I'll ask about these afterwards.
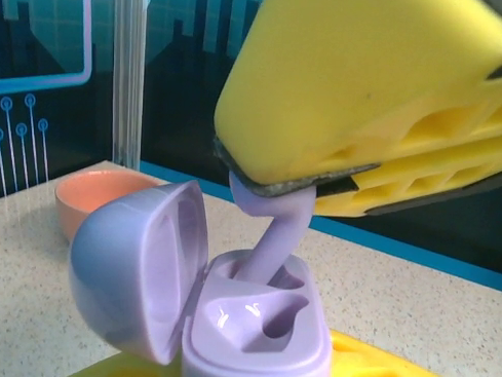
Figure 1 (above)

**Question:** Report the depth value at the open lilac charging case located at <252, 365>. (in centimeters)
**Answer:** about 5.0 centimetres

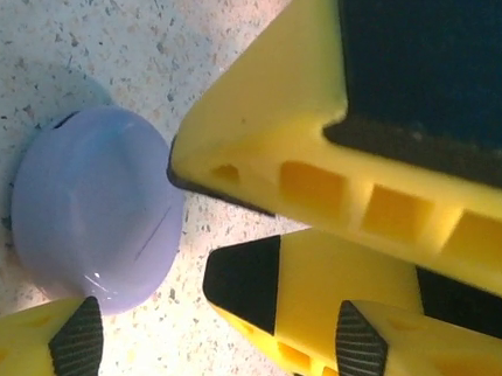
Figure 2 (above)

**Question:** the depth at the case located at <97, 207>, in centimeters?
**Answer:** about 9.4 centimetres

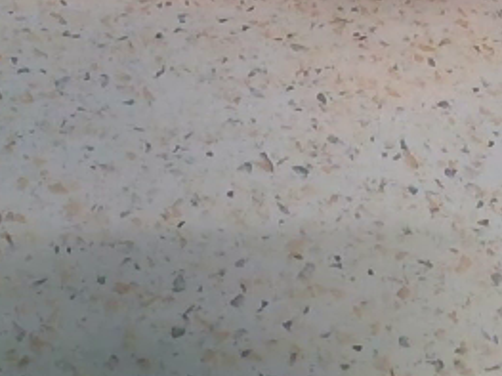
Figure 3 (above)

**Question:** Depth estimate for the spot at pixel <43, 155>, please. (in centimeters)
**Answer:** about 18.6 centimetres

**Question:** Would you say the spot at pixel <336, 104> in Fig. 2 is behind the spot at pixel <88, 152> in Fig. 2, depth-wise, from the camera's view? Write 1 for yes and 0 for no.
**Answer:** 0

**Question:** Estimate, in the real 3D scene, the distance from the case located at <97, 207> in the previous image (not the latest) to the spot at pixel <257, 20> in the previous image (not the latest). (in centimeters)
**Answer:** about 18.3 centimetres

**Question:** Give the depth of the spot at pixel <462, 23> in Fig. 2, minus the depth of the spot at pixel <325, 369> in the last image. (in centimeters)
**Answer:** -10.7 centimetres

